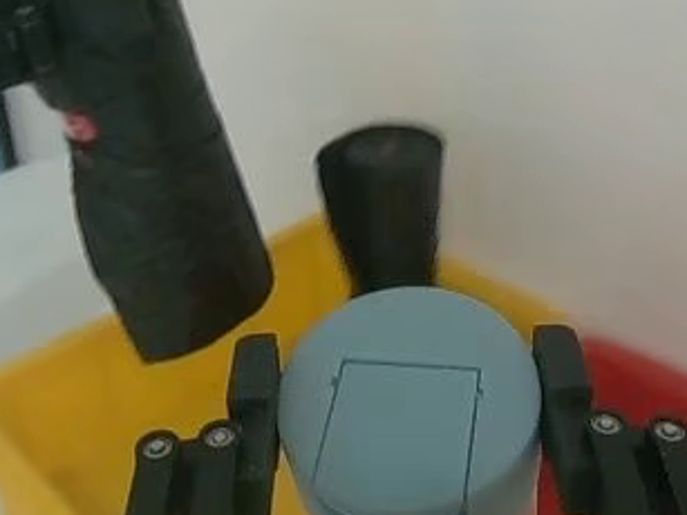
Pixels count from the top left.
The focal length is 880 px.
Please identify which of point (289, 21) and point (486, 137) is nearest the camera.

point (486, 137)

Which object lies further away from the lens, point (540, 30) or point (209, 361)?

point (209, 361)

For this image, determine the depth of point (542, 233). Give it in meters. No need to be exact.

about 0.43 m

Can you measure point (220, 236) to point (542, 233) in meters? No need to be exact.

about 0.20 m

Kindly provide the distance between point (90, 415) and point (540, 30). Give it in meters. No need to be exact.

about 0.28 m

